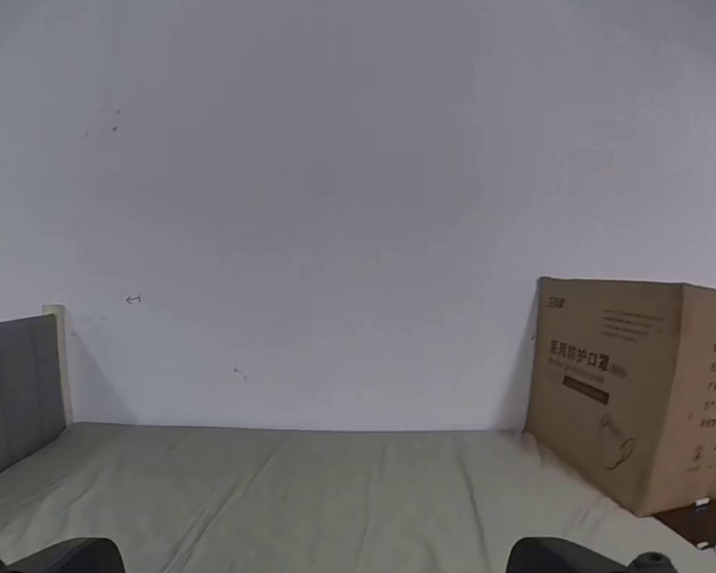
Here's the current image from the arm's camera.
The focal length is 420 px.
Q: Tell me how far into the scene pixel <411, 566> sits, measured from the camera. No need to be exact.
A: 54 cm
Q: Tell me how far into the scene pixel <315, 422> sits, measured from the camera. No need to be exact.
A: 119 cm
Q: Tell me how far into the scene pixel <280, 73> sits, measured from the camera. No need to be exact.
A: 117 cm
Q: Tell me how far into the scene pixel <123, 178> sits, measured from the camera. No need to be exact.
A: 112 cm
Q: Tell me how far into the scene pixel <172, 444> sits, measured from the camera. No need to be exact.
A: 98 cm
Q: Tell me how far into the scene pixel <51, 202> sits, measured from the camera. No need to be exact.
A: 109 cm
Q: How far is pixel <154, 490> away from pixel <315, 422>? No need to be exact.
A: 56 cm
Q: Estimate the camera's range to pixel <154, 490>. No need to be exact.
A: 72 cm
